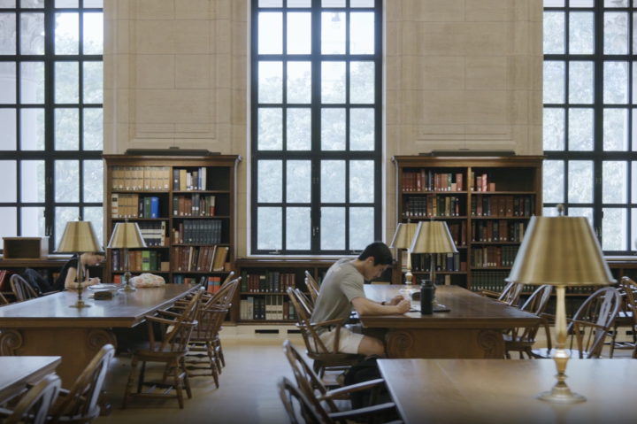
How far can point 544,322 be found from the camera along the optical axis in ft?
16.4

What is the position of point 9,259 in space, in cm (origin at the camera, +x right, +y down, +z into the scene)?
(-386, 60, 817)

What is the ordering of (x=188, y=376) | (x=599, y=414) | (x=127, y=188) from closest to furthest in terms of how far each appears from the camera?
(x=599, y=414), (x=188, y=376), (x=127, y=188)

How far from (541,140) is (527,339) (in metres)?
3.93

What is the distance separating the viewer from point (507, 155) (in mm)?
8062

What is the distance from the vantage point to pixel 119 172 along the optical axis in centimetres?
796

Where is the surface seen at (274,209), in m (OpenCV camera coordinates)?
(-0.58, -0.04, 8.72)

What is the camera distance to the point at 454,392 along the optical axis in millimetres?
2275

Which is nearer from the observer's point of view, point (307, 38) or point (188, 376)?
point (188, 376)

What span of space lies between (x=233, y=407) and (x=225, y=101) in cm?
454

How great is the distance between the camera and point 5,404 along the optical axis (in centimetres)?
384

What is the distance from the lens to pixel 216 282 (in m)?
8.00

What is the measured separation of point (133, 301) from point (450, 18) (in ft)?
18.1

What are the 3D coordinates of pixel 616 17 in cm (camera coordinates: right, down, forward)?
(400, -261, 878)

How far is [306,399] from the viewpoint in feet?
6.95

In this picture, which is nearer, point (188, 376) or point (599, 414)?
point (599, 414)

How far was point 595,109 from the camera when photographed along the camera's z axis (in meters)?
8.74

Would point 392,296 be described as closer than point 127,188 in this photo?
Yes

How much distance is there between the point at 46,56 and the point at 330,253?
15.4 ft

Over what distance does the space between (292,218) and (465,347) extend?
4.79 meters

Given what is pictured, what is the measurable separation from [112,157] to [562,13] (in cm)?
615

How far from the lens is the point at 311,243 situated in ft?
28.5

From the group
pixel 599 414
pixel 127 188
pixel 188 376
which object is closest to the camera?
pixel 599 414
